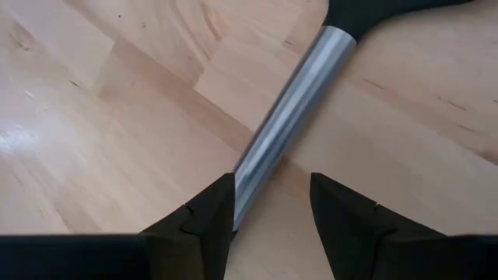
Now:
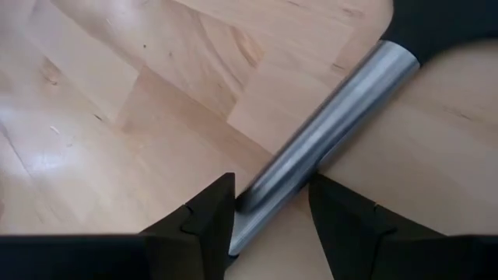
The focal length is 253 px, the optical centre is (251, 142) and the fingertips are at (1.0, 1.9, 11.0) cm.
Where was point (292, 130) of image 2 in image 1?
[265, 108]
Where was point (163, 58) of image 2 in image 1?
[137, 29]
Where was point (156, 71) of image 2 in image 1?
[131, 42]
